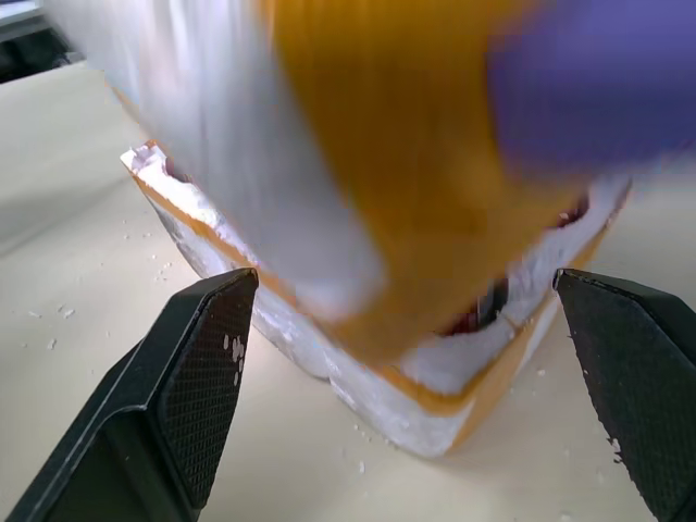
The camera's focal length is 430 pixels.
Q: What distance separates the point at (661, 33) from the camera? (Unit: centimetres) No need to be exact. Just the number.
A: 7
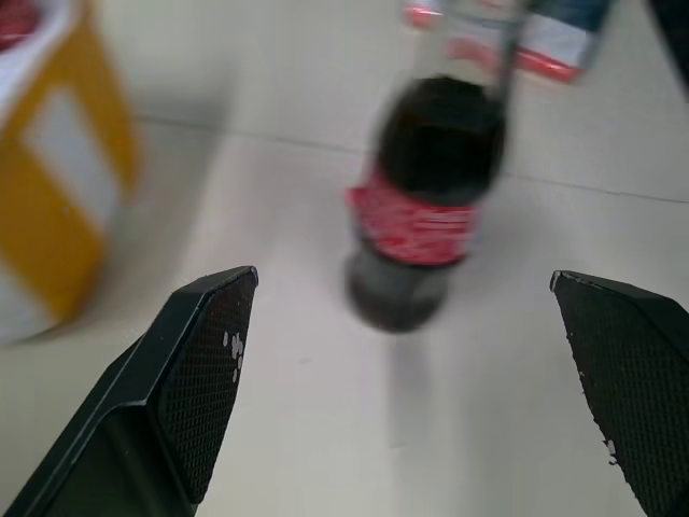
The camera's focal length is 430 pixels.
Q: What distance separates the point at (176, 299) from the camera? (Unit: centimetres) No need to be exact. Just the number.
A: 7
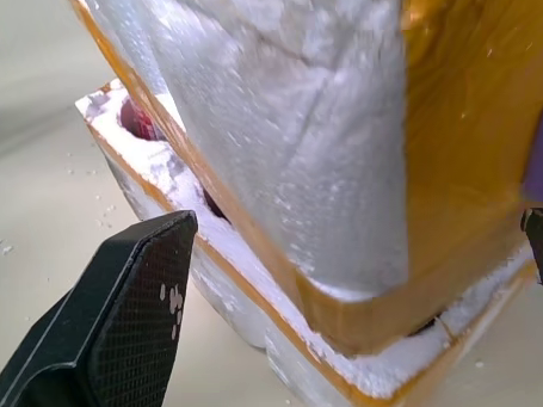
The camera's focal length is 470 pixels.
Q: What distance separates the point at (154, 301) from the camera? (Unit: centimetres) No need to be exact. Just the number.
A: 8
